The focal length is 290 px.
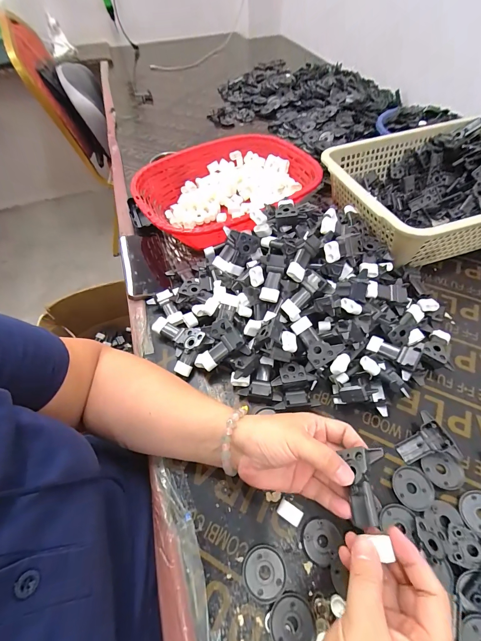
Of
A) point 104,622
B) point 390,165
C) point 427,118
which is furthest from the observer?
point 427,118

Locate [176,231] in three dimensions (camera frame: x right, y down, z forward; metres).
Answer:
(-0.106, -0.146, 0.478)

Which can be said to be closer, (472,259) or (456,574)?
(456,574)

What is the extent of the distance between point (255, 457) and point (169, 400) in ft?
0.380

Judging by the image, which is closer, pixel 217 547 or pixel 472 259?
pixel 217 547

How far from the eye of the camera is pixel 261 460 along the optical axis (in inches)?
10.97

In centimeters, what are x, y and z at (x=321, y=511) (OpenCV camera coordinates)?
(8.9, 21.0, 31.9)

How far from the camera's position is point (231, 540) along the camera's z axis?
31.3 centimetres

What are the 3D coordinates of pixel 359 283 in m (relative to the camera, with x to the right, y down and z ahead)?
(0.164, -0.051, 0.401)

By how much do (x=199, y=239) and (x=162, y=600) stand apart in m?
0.463

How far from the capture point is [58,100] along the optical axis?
113.9 cm

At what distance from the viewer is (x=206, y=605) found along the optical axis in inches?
11.22

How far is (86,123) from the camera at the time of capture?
3.977 feet

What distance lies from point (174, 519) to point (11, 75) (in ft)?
5.957

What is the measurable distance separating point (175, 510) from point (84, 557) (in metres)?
0.144

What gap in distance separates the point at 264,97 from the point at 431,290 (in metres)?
0.830

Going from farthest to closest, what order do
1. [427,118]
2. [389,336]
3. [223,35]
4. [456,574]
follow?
1. [223,35]
2. [427,118]
3. [389,336]
4. [456,574]

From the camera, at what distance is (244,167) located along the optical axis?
26.07 inches

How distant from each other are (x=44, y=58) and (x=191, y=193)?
1072 mm

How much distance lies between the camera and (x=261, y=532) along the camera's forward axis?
31.6 centimetres

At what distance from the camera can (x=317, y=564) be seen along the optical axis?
29.7 centimetres

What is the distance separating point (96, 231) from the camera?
5.853 feet

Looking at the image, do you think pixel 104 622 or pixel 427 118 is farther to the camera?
pixel 427 118
